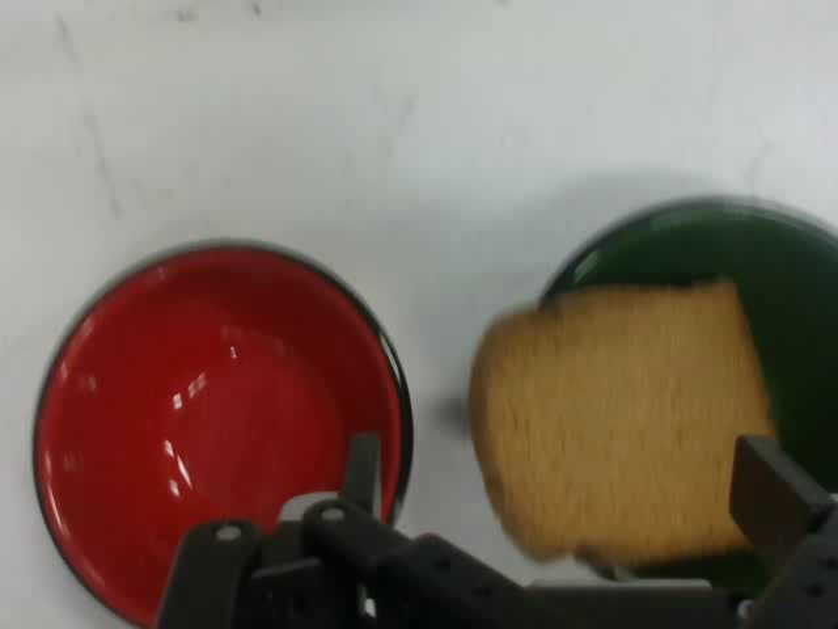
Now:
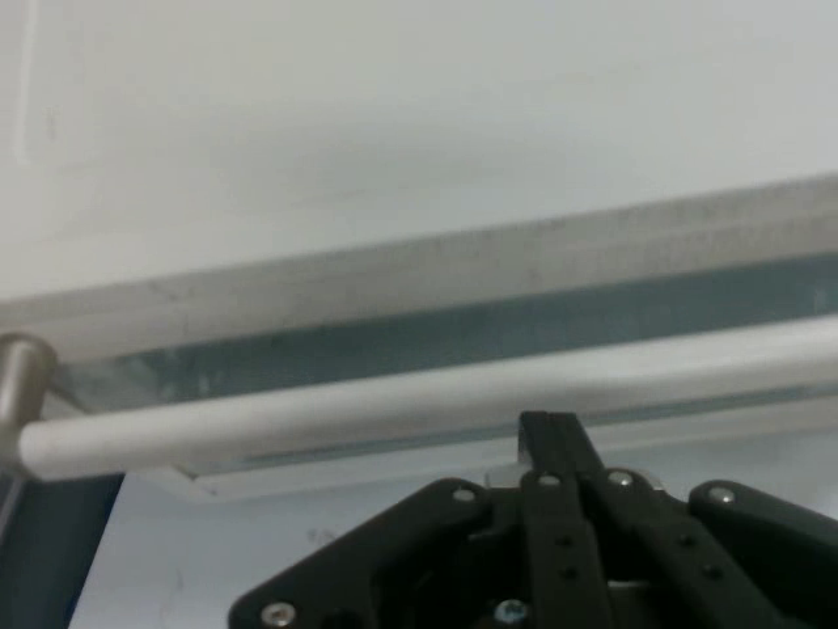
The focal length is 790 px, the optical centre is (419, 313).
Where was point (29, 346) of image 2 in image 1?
out of view
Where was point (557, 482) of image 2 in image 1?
on the gripper
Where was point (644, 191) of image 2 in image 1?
out of view
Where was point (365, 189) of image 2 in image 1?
out of view
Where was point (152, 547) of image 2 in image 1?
out of view
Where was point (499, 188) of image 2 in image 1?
out of view
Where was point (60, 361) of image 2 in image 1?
out of view
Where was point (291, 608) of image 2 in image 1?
on the gripper
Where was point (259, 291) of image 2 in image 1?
out of view
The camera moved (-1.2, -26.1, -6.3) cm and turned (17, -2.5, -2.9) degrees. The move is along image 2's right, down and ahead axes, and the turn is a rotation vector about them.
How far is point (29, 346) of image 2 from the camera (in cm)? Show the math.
Same point in image 1: out of view, so can't triangulate
Depth: about 28.3 cm
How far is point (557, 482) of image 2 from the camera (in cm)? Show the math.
Same point in image 1: it moves with the camera, so can't triangulate
Depth: about 13.5 cm
